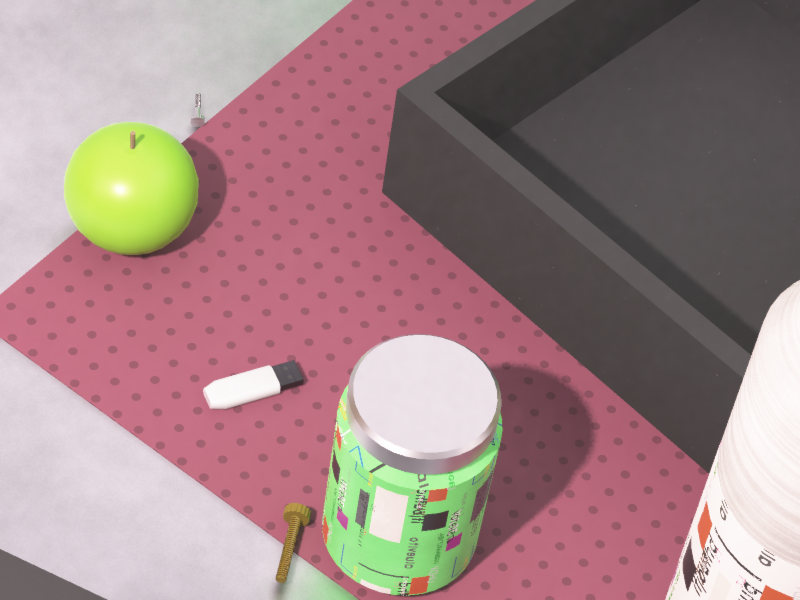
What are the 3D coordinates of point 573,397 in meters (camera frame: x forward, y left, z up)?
(1.182, -0.081, -0.046)

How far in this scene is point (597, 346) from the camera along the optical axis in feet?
3.86

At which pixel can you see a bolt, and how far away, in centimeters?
[295, 521], 111.4 centimeters

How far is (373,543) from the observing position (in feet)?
3.52

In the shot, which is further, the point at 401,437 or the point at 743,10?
the point at 743,10

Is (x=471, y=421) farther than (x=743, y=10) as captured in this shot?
No

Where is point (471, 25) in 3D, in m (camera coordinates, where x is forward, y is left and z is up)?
(1.326, -0.038, 0.145)

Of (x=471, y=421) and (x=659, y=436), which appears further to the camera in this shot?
(x=659, y=436)

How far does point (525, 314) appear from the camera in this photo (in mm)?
1208

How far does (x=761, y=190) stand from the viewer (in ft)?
4.17

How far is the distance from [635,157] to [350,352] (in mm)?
195

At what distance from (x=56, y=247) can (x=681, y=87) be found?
1.111ft

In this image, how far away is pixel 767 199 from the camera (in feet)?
4.16

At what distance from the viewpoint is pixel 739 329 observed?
1.21 metres

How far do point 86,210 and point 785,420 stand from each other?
0.40m

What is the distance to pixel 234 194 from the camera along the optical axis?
4.059 ft

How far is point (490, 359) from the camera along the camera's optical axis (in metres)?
1.19

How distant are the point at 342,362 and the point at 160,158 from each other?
0.13 meters
